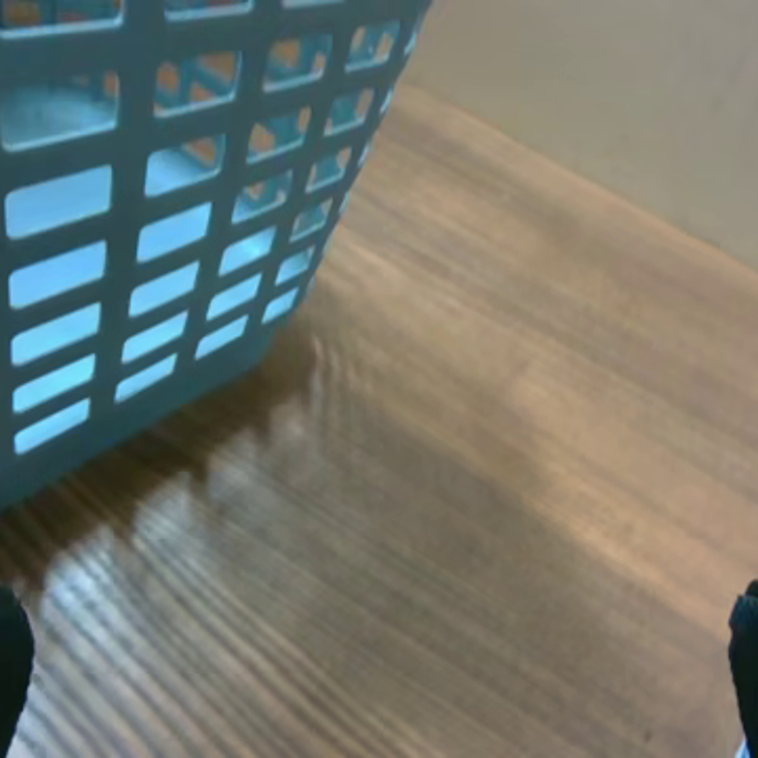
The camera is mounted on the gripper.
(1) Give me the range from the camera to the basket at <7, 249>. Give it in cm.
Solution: 15.0 centimeters
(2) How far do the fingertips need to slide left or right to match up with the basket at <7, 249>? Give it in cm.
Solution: 8.3 centimeters to the left
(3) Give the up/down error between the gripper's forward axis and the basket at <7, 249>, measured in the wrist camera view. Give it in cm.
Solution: 3.2 centimeters up
